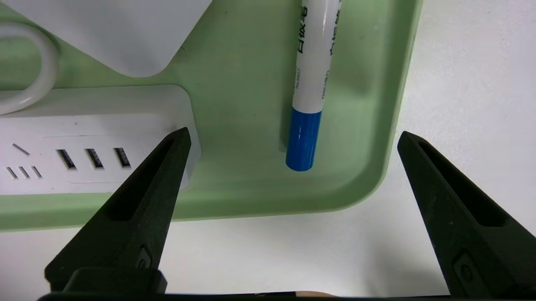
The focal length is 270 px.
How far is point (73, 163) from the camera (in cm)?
13.5
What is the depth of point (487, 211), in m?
0.077
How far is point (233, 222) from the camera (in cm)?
21.5
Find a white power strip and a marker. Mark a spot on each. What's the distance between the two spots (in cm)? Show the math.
White power strip: at (78, 139), depth ≈ 12.6 cm
Marker: at (315, 69), depth ≈ 12.3 cm
Gap in the image plane ≈ 11.4 cm
Depth gap = 12.6 − 12.3 = 0.3 cm
Distance = √(gap in the image plane² + depth gap²) = √(11.4² + 0.3²) = 11.4 cm
